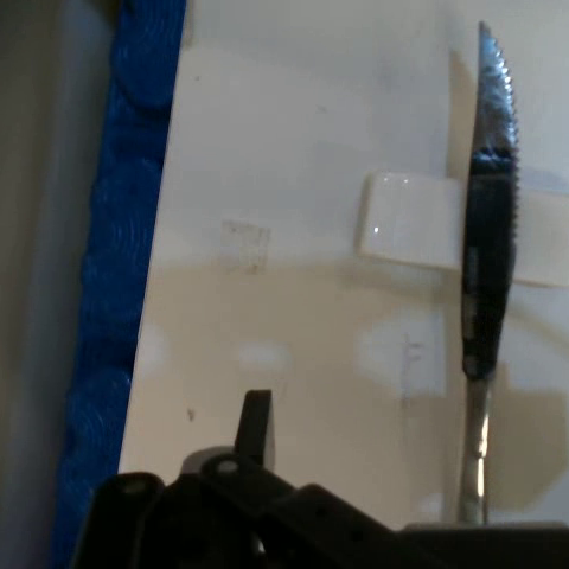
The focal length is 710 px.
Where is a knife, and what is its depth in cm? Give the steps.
Pixel: (492, 178)
Opposite edges: (463, 272), (513, 274)
Apparent size = sqrt((513 - 463)**2 + (274 - 272)**2) = 50 px
Physical size ~ 1.6 cm
Distance = focal length * physical size / apparent size = 710 * 1.6 / 50 = 22.7 cm
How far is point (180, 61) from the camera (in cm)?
27.7
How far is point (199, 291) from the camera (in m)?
0.280
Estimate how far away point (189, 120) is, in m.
0.277
